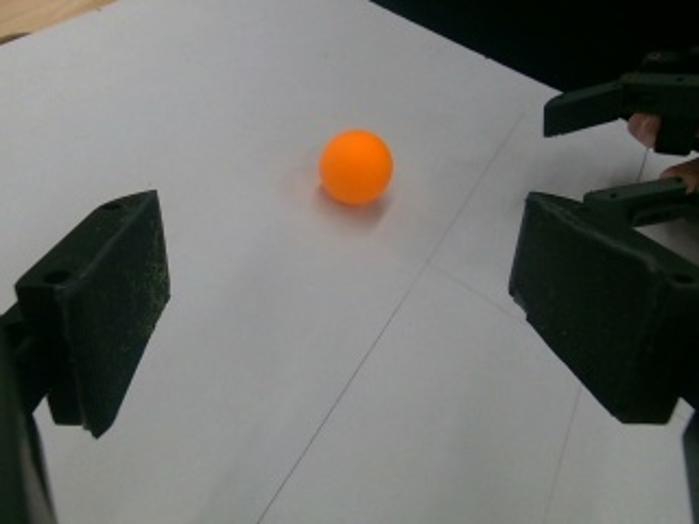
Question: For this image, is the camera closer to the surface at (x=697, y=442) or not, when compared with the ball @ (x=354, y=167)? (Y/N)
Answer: Y.

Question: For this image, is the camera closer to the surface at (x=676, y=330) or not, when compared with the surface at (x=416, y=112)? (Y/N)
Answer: Y.

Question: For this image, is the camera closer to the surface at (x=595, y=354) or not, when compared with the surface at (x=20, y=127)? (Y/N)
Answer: Y.

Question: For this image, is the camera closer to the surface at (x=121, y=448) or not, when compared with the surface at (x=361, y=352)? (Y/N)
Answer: Y.

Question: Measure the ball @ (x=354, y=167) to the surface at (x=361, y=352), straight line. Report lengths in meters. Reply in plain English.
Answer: The actual distance between the ball @ (x=354, y=167) and the surface at (x=361, y=352) is close to 0.094 m.

